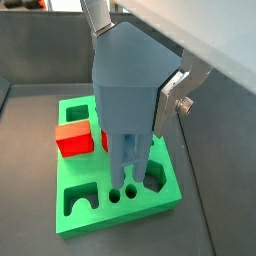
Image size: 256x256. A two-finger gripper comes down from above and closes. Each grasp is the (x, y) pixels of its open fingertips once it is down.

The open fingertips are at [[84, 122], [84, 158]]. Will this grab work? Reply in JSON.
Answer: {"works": true}

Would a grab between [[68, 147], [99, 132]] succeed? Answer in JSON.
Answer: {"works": false, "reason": "finger_hits_object"}

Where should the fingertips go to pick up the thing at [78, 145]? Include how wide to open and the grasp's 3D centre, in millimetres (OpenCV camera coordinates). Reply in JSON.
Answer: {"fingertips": [[54, 149], [97, 141]], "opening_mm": 83, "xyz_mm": [-97, 26, 309]}

